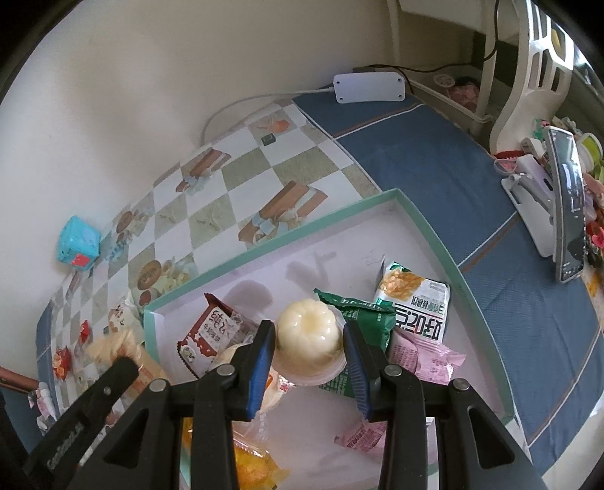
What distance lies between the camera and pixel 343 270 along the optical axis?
20.7 cm

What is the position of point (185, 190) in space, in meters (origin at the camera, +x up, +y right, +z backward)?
(0.118, -0.190, -0.315)

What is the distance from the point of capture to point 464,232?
0.640 ft

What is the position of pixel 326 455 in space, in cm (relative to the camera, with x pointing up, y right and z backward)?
(-16.0, 1.7, -14.7)

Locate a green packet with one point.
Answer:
[362, 320]

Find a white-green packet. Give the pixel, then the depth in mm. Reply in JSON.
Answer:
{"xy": [415, 305], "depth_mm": 153}

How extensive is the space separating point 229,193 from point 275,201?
0.075 metres

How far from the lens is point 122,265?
294mm

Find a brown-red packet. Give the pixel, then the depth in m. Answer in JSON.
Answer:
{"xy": [213, 332], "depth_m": 0.185}

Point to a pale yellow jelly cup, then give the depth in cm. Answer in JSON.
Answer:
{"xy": [308, 337], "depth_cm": 9.8}

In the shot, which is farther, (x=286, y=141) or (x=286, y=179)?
(x=286, y=141)

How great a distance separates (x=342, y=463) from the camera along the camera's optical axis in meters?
0.141

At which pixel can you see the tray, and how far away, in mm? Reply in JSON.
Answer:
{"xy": [431, 236], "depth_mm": 175}

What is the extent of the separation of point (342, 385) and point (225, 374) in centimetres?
10.5

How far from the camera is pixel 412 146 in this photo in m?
0.251

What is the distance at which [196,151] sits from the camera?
13.48 inches

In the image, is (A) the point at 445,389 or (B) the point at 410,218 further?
(B) the point at 410,218

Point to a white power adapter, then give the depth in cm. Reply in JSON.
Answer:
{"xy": [370, 87], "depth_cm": 28.9}

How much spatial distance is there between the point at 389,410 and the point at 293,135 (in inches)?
13.50

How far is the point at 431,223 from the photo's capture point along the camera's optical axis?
0.207 meters

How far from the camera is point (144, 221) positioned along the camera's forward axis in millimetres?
318

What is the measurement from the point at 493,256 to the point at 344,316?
174 mm

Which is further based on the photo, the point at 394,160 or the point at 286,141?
the point at 286,141
